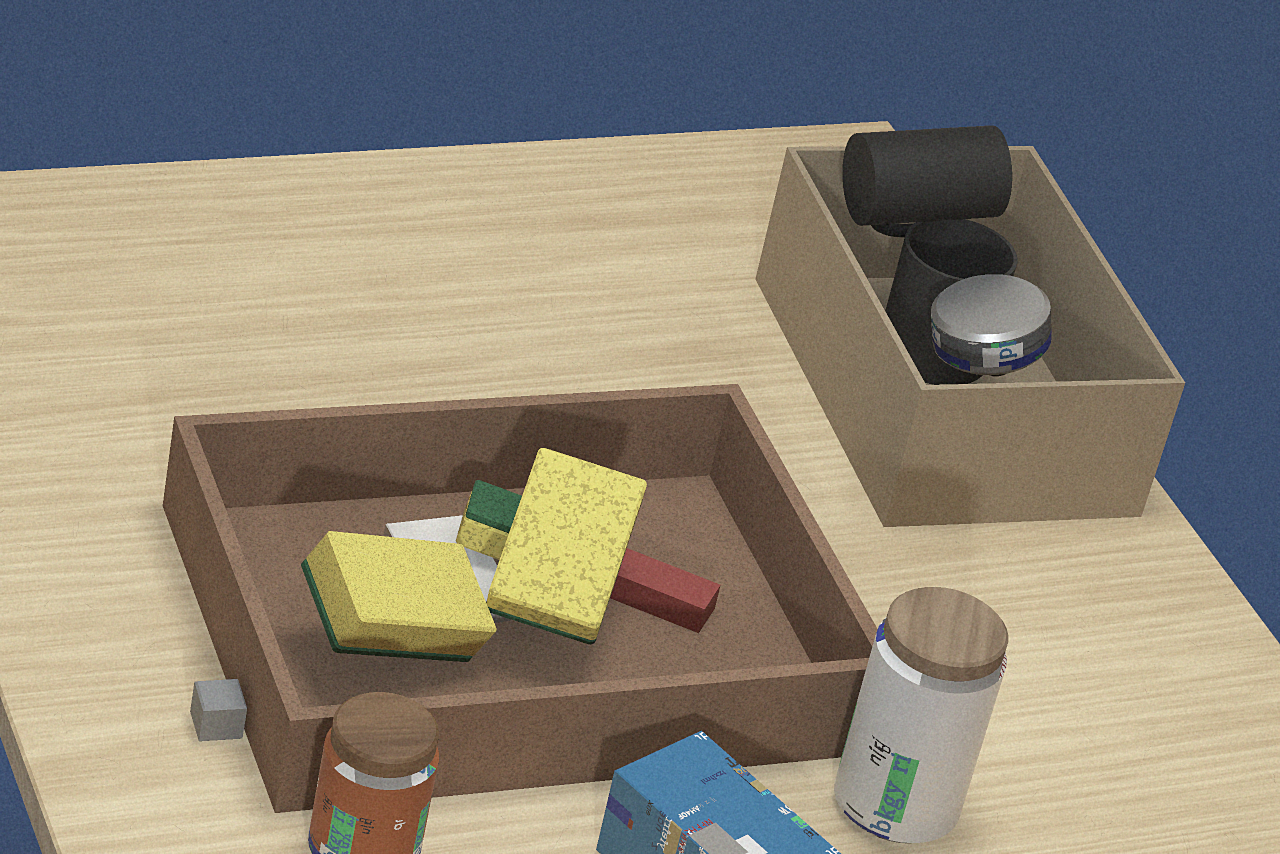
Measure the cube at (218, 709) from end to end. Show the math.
Real size ≈ 3.6 cm
Opposite edges: (216, 680), (220, 739)
Size in pixels = √((220 - 216)² + (739 - 680)²) = 59 px
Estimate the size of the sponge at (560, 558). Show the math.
Real size ≈ 11.6 cm
Opposite edges: (538, 627), (592, 464)
Size in pixels = √((592 - 538)² + (627 - 464)²) = 172 px
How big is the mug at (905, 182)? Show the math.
Real size ≈ 12.2 cm
Opposite edges: (843, 186), (1011, 177)
Size in pixels = √((1011 - 843)² + (186 - 177)²) = 168 px
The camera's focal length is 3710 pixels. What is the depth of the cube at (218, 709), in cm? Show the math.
Depth = focal length · real size / size in pixels = 3710 · 3.6 / 59 = 226.4 cm
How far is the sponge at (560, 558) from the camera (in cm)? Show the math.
Depth = focal length · real size / size in pixels = 3710 · 11.6 / 172 = 250.2 cm
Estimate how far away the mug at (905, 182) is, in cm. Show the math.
Depth = focal length · real size / size in pixels = 3710 · 12.2 / 168 = 269.4 cm
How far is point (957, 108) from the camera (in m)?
4.954
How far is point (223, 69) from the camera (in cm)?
470.2
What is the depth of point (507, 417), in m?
2.503
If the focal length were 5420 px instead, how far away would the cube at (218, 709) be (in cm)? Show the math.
Depth = focal length · real size / size in pixels = 5420 · 3.6 / 59 = 330.7 cm
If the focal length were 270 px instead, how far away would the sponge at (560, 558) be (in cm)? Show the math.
Depth = focal length · real size / size in pixels = 270 · 11.6 / 172 = 18.2 cm
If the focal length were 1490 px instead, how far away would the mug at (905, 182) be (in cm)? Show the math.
Depth = focal length · real size / size in pixels = 1490 · 12.2 / 168 = 108.2 cm
